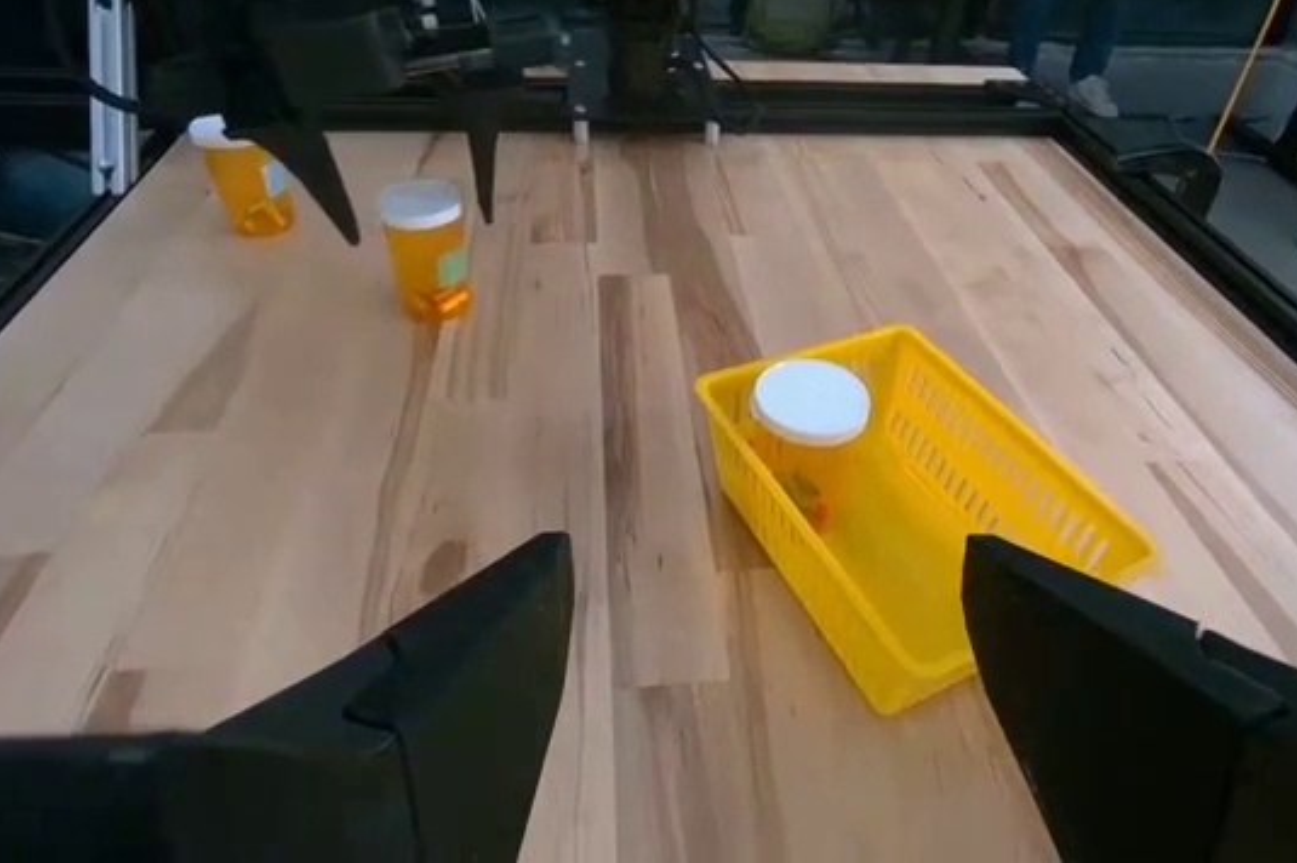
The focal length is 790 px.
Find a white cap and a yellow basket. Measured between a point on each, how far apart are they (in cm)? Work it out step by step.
White cap: at (813, 393), depth ≈ 30.5 cm
Yellow basket: at (958, 473), depth ≈ 34.9 cm
Difference in the image plane ≈ 7.8 cm
Depth difference = 34.9 - 30.5 = 4.4 cm
Distance = sqrt(difference in the image plane^2 + depth difference^2) = sqrt(7.8^2 + 4.4^2) = 9.0 cm
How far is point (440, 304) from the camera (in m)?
0.436
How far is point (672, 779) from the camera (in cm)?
26.1
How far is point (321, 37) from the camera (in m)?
0.296
